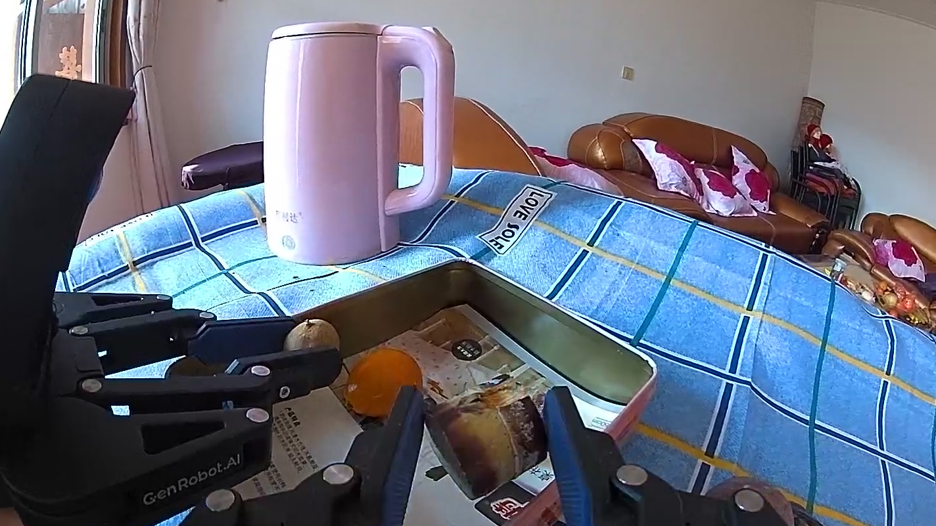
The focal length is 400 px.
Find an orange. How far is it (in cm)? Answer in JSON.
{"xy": [382, 372], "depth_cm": 18.9}
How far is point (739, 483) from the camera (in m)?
0.130
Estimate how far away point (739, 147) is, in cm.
248.6
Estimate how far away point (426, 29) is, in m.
0.273
